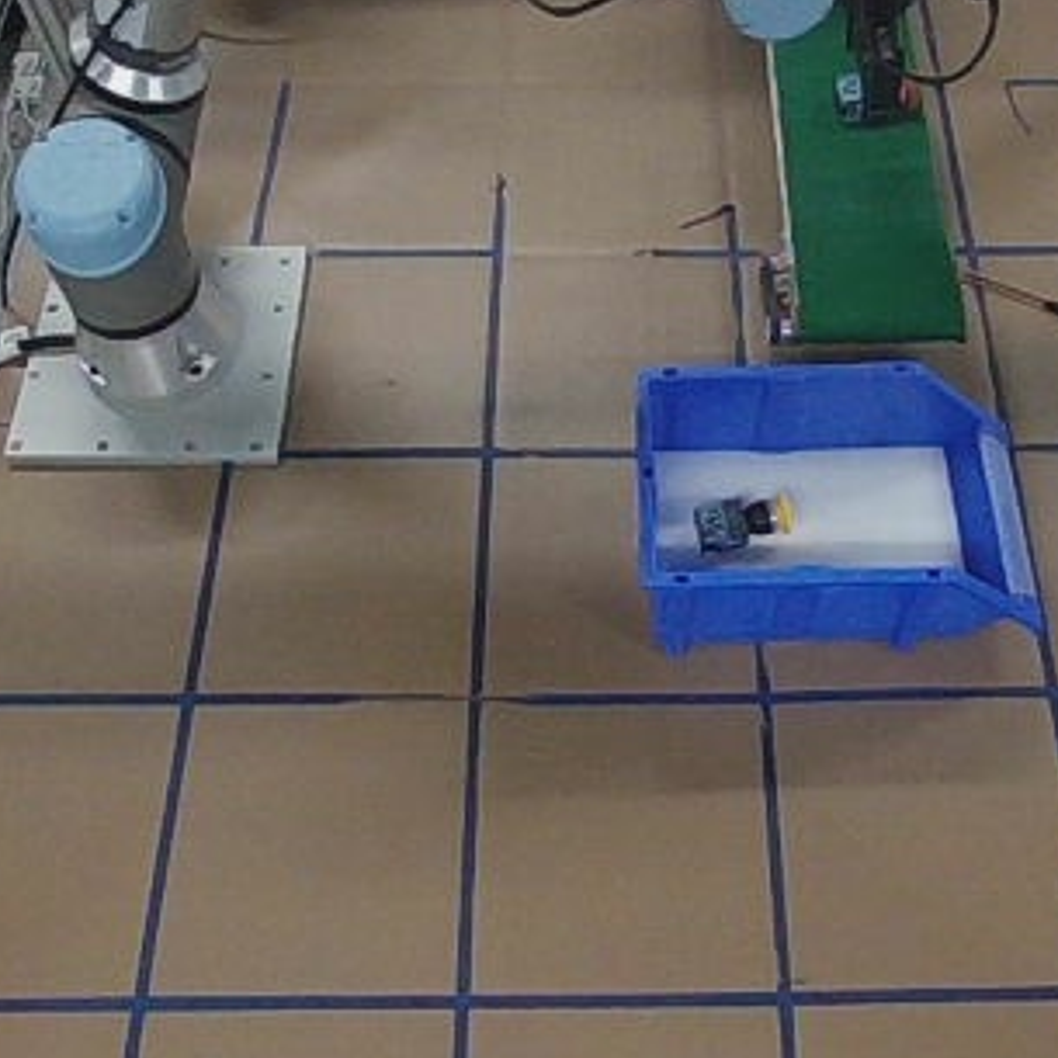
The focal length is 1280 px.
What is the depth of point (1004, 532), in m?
1.067
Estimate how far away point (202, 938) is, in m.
0.969
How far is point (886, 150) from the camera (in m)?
1.270
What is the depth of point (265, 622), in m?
1.097
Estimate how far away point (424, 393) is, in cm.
121.5
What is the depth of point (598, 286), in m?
1.273
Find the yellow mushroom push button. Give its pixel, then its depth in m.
(723, 525), 1.079 m
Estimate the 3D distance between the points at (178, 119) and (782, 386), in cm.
57.0
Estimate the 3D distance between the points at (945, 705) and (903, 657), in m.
0.052
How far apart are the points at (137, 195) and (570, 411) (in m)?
0.416
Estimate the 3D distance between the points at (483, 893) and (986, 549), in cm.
49.5
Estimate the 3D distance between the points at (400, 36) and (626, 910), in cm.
100.4
